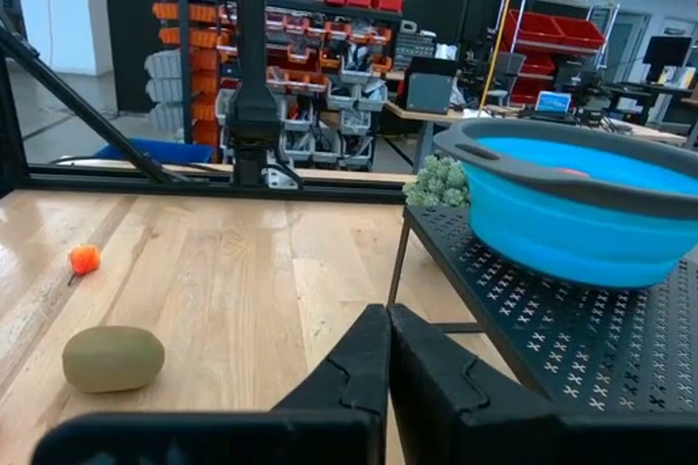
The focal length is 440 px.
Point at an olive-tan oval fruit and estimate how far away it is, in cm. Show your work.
Position in the image: (111, 354)
Opposite edges: (113, 327), (113, 391)
Apparent span = 391 - 327 = 64 px
True span: about 4.8 cm
Distance from the camera = focal length * true span / apparent span = 440 * 4.8 / 64 = 33.0 cm
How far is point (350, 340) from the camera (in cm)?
8.2
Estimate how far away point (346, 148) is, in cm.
242.7
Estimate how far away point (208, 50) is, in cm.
246.6
